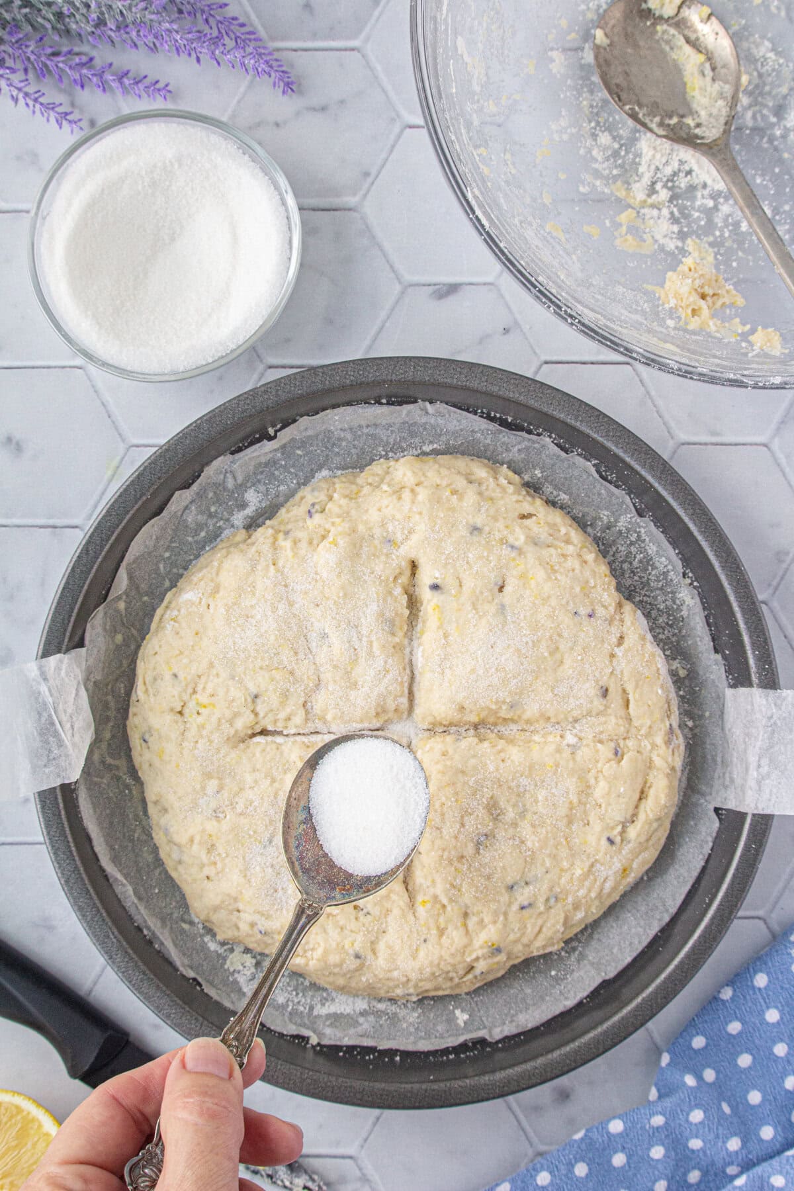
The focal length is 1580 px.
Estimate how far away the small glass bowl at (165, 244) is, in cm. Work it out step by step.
Endpoints: (163, 108), (163, 382)
Physical size ≈ 9.5 cm
Size in pixels = 382 - 108 = 274 px
Depth = focal length × physical size / size in pixels = 1580 × 9.5 / 274 = 54.8 cm
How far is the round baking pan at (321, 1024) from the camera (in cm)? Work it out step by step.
Endpoints: (405, 356), (405, 1106)
Physical size ≈ 25.3 cm
Size in pixels = 1106 - 356 = 750 px
Depth = focal length × physical size / size in pixels = 1580 × 25.3 / 750 = 53.3 cm
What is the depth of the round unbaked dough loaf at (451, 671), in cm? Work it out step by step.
Endpoints: (127, 733), (681, 733)
Physical size ≈ 18.2 cm
Size in pixels = 681 - 127 = 554 px
Depth = focal length × physical size / size in pixels = 1580 × 18.2 / 554 = 51.9 cm
